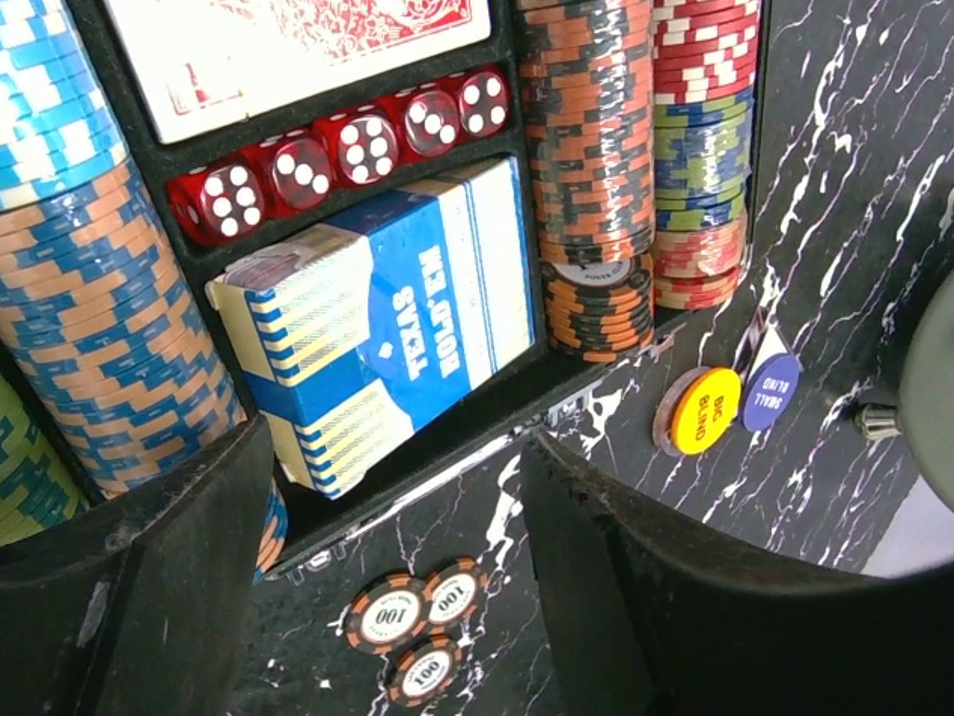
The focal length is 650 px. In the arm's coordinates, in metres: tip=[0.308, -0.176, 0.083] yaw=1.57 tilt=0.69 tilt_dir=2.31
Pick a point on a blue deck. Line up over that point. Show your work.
Blue deck: pixel (392, 315)
Spot straight below the gripper: (338, 391)
Gap right in the picture ~ 0.019 m
Gap up in the picture ~ 0.016 m
Picture right, in the arm's axes = (cos(yaw), sin(yaw)) = (cos(1.57), sin(1.57)) = (0.001, 1.000)
Picture up, in the arm's axes = (-sin(yaw), cos(yaw)) = (-1.000, 0.001)
Move = gap right * picture right + gap up * picture up = 0.019 * (0.001, 1.000) + 0.016 * (-1.000, 0.001) = (-0.016, 0.019) m
New position = tip + move = (0.308, -0.176) + (-0.016, 0.019) = (0.292, -0.157) m
Length of the move = sqrt((-0.016)**2 + 0.019**2) = 0.025 m
Lined up before the move (within 0.02 m)? 0.025 >= 0.02, so no
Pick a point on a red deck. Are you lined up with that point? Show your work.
Red deck: pixel (288, 38)
Spot straight below the gripper: (338, 391)
Gap right in the picture ~ -0.002 m
Gap up in the picture ~ 0.083 m
Picture right, in the arm's axes = (cos(yaw), sin(yaw)) = (cos(1.57), sin(1.57)) = (0.001, 1.000)
Picture up, in the arm's axes = (-sin(yaw), cos(yaw)) = (-1.000, 0.001)
Move = gap right * picture right + gap up * picture up = -0.002 * (0.001, 1.000) + 0.083 * (-1.000, 0.001) = (-0.083, -0.002) m
New position = tip + move = (0.308, -0.176) + (-0.083, -0.002) = (0.225, -0.178) m
Length of the move = sqrt((-0.083)**2 + (-0.002)**2) = 0.083 m
Lined up (within 0.02 m)? 0.083 >= 0.02, so no
